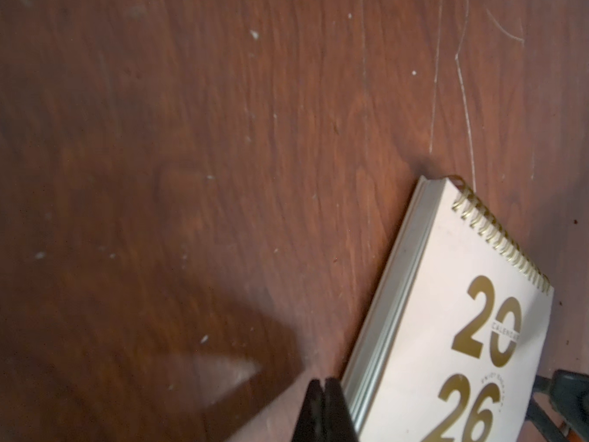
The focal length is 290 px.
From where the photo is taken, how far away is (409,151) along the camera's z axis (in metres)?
0.118

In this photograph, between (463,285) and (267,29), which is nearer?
(267,29)

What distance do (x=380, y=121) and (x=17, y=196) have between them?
0.343ft

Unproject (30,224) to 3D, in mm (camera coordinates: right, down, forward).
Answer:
(-55, 1, 69)

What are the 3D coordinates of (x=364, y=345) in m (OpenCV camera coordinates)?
(0.028, 0.045, 0.112)

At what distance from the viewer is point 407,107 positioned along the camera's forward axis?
0.378 feet

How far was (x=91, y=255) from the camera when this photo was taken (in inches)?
2.92

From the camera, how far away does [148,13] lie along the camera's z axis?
0.073 meters

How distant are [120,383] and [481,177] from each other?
17.0 cm

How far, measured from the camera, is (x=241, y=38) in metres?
0.083

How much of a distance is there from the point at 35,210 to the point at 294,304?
7.0 cm

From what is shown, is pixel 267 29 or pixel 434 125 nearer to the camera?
pixel 267 29

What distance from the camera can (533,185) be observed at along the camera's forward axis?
0.175 meters

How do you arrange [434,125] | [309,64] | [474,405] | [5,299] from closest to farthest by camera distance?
[5,299], [309,64], [434,125], [474,405]

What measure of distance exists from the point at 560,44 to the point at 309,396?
25.1 cm

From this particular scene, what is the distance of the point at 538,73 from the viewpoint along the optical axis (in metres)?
0.164

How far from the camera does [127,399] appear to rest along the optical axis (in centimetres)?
8.1

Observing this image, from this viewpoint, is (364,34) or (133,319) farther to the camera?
(364,34)

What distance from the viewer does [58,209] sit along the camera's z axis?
70mm

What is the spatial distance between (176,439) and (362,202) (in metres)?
0.090

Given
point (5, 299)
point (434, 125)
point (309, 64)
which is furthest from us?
point (434, 125)

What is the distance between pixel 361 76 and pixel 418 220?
0.057 meters

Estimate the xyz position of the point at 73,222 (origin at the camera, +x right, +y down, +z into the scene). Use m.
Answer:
(-0.049, 0.000, 0.072)
